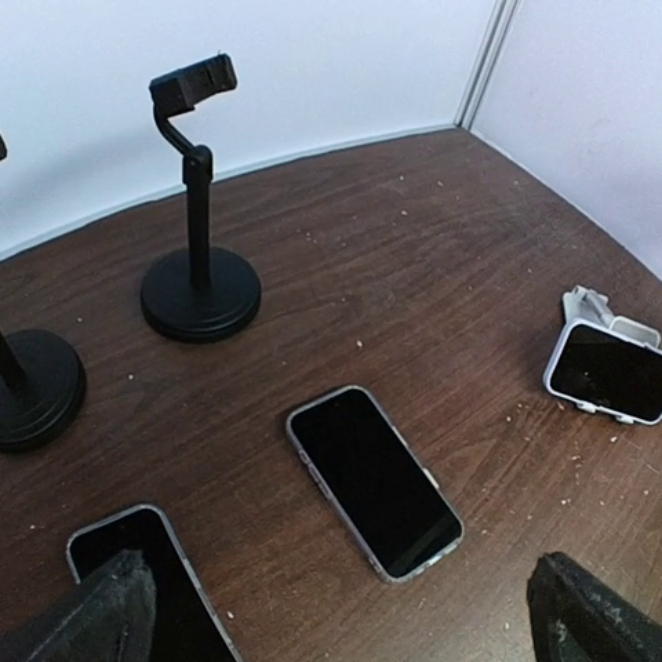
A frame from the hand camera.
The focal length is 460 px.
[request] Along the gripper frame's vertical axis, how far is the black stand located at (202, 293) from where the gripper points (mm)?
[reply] It's 35 millimeters down in the gripper's frame.
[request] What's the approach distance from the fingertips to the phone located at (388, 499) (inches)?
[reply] The phone located at (388, 499) is 7.2 inches ahead.
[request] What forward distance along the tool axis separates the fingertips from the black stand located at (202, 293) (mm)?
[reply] 317 millimeters forward.
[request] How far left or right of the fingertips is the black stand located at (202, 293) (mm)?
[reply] About 125 millimeters to the left, I think.
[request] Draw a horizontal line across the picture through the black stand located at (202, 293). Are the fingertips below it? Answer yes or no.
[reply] Yes.
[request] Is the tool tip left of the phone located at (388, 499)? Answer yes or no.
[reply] yes
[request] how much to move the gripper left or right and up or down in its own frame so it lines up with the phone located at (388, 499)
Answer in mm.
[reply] It's 33 millimeters to the right and 147 millimeters down.
